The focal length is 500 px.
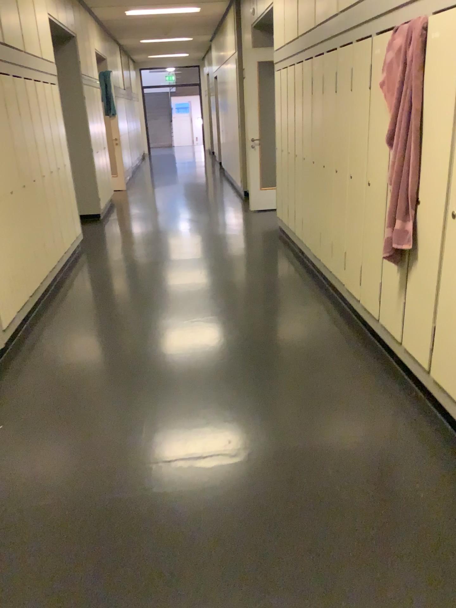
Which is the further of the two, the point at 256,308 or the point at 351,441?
the point at 256,308

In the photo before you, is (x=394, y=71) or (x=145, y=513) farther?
(x=394, y=71)

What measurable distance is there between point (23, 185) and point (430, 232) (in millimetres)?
2939

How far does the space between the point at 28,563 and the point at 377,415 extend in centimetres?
163

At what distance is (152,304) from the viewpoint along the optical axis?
4.02 metres

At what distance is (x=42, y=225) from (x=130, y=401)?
7.07 ft

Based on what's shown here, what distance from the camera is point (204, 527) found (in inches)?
73.0

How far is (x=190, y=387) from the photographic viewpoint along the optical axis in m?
2.80

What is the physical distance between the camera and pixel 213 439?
2346 mm

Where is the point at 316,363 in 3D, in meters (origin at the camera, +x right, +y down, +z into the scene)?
(0.53, 0.39, 3.00)

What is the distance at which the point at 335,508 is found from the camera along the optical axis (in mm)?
1906

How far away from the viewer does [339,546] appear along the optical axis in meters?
1.74

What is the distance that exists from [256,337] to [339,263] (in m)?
0.87

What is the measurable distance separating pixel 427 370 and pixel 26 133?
3.43 m

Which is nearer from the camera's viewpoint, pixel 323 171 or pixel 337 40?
pixel 337 40

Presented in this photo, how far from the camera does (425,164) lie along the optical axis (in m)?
2.27

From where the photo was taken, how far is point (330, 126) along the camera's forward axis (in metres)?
3.63

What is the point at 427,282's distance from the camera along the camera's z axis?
232 cm

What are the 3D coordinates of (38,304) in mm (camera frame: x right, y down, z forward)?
(-1542, 54, 4105)

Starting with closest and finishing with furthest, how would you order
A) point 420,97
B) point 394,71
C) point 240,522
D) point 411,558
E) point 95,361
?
1. point 411,558
2. point 240,522
3. point 420,97
4. point 394,71
5. point 95,361

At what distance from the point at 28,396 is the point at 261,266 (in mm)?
2559

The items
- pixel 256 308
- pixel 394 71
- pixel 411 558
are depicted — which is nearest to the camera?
pixel 411 558

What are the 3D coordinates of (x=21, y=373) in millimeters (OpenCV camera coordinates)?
(-1265, 465, 3096)
